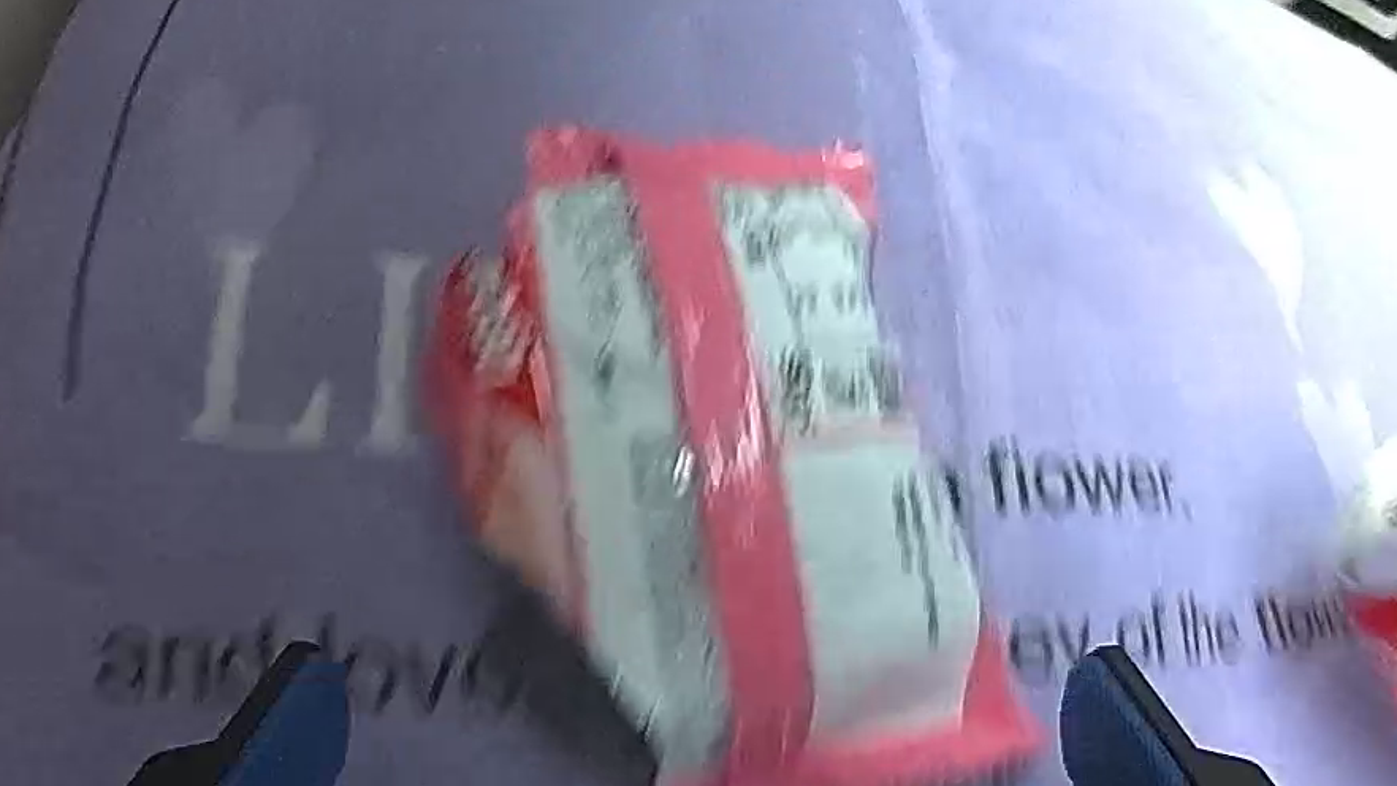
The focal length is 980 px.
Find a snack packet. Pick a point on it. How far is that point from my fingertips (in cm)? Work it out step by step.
Where the fingertips would meet: pixel (696, 656), depth ~ 13.1 cm
Snack packet: pixel (727, 465), depth ~ 14.7 cm
Ahead = object depth - fingertip depth = 14.7 - 13.1 = 1.6 cm
Right of the fingertips ~ 0.5 cm
Down from the fingertips ~ -2.5 cm
Straight-line distance = sqrt(ahead**2 + right**2 + down**2) = sqrt(1.6**2 + 0.5**2 + (-2.5)**2) = 3.0 cm
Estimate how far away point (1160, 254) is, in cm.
23.4
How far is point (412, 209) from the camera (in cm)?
17.9
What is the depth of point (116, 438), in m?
0.15
